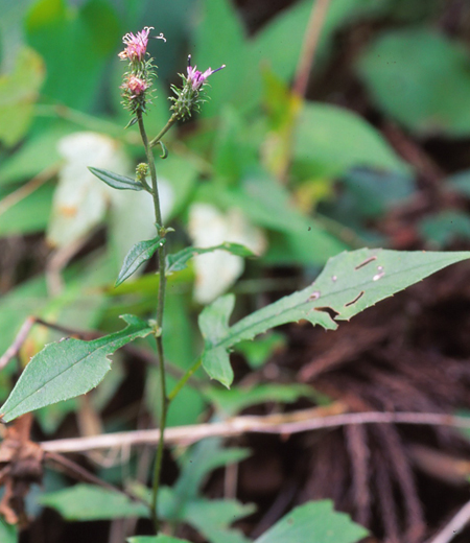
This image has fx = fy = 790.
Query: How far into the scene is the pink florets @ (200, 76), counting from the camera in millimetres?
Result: 282
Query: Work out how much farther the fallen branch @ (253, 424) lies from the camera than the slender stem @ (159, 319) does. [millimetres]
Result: 117
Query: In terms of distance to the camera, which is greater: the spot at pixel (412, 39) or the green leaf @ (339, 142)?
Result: spot at pixel (412, 39)
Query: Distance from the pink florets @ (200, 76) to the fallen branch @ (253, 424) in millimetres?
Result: 212
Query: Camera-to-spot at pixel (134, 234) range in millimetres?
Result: 482
